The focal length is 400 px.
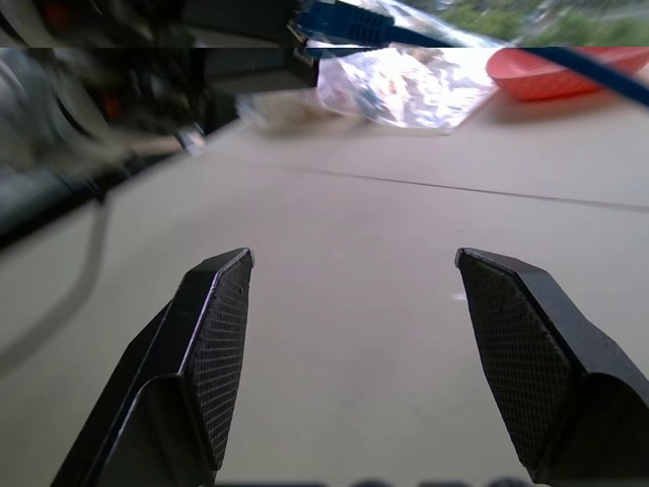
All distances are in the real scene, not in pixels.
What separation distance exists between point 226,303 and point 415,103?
455mm

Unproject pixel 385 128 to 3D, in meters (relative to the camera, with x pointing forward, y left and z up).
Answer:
(0.467, -0.078, 0.134)

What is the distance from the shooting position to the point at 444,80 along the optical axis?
0.487 meters

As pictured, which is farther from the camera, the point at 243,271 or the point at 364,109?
the point at 364,109

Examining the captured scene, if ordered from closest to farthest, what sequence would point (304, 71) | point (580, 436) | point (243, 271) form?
point (580, 436) < point (243, 271) < point (304, 71)

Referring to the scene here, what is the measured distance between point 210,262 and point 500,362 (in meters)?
0.063

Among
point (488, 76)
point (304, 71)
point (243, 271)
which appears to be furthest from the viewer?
point (488, 76)

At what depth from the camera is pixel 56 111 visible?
195mm

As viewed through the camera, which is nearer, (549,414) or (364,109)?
(549,414)

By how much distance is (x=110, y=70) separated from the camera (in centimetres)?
15.9

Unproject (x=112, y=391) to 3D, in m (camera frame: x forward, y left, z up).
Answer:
(0.058, 0.030, -0.022)

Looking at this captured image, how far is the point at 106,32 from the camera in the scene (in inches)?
5.49

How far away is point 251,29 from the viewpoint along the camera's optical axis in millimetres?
99

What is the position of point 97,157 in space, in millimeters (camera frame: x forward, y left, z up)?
(228, 127, 49)

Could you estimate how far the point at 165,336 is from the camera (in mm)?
64

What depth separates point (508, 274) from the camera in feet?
0.253

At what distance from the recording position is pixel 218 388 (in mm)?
70

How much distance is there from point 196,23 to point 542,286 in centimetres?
9.9

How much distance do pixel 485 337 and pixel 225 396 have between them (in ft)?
0.184

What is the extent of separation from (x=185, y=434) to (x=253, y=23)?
0.300 feet

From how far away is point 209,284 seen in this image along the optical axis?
74 millimetres

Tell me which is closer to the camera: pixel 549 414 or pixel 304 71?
pixel 549 414

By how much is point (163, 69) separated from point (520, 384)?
0.164 m
